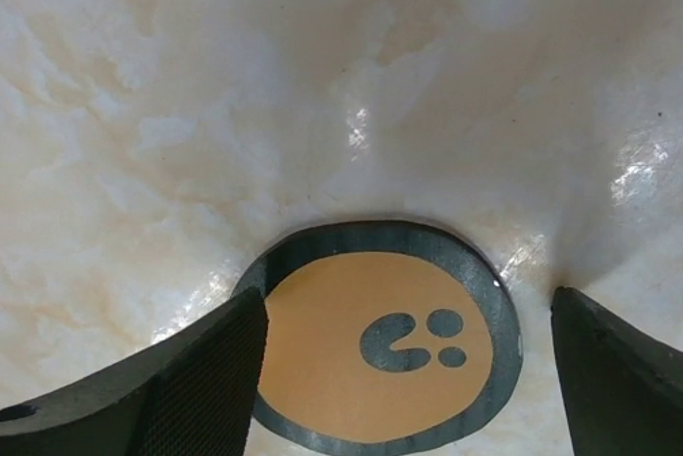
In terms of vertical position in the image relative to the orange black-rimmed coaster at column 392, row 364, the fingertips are further up.
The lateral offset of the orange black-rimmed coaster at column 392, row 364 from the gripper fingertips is 4 mm left.
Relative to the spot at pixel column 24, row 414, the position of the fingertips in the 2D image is higher.
